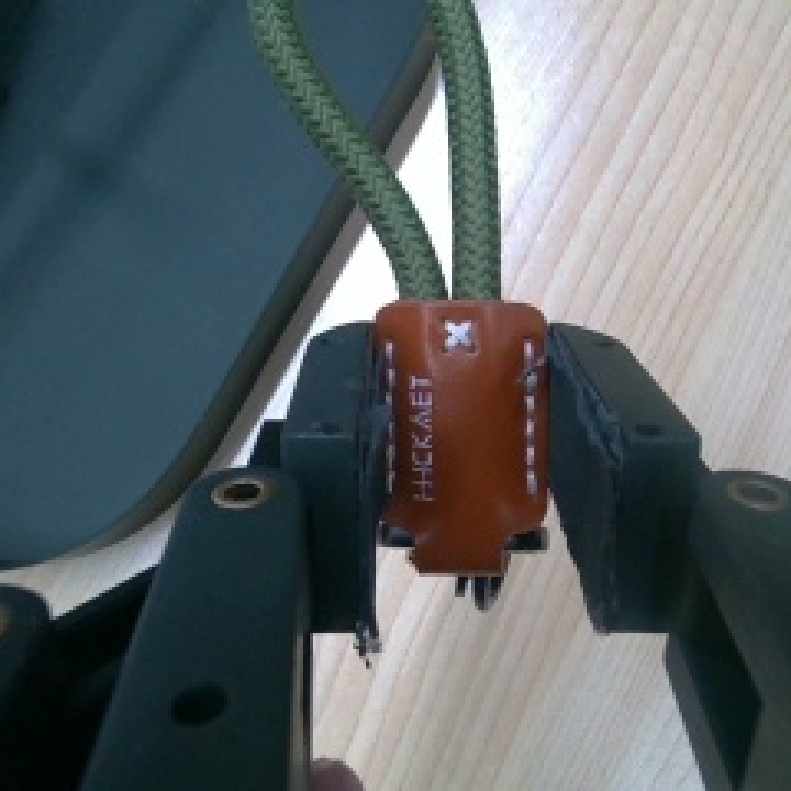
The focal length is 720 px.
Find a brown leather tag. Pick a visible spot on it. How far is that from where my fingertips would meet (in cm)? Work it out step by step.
Where the fingertips would meet: at (447, 364), depth ≈ 10.8 cm
Brown leather tag: at (459, 351), depth ≈ 9.8 cm
Forward = object depth − fingertip depth = 9.8 − 10.8 = -1.0 cm
Right of the fingertips ≈ 0.1 cm
Down from the fingertips ≈ -0.1 cm
Straight-line distance = √(forward² + right² + down²) = √((-1.0)² + 0.1² + (-0.1)²) = 1.0 cm
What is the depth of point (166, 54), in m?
0.265
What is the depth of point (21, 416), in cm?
24.8
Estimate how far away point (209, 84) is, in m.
0.262
